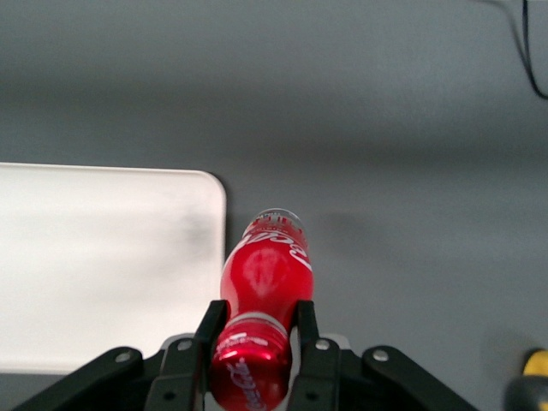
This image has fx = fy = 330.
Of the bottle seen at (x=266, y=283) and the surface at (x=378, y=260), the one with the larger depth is the surface at (x=378, y=260).
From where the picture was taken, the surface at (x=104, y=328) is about 0.427 meters away.
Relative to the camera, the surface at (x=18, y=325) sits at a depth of 0.426 meters.
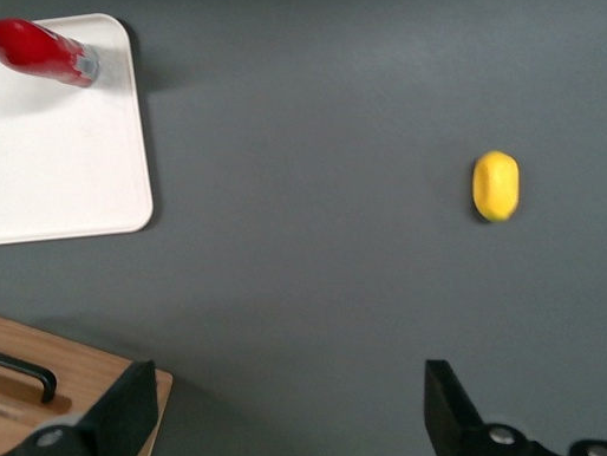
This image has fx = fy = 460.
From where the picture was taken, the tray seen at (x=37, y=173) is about 0.574 meters away.
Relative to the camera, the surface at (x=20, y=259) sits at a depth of 0.591 meters.
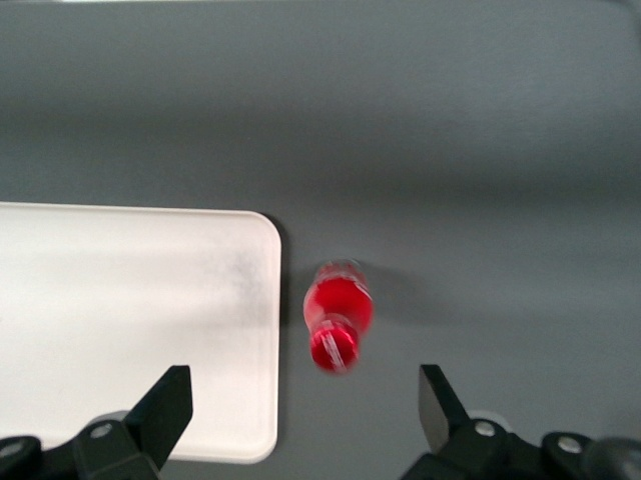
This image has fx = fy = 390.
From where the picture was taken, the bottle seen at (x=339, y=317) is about 0.233 meters away.
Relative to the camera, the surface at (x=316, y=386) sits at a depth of 0.388 meters.
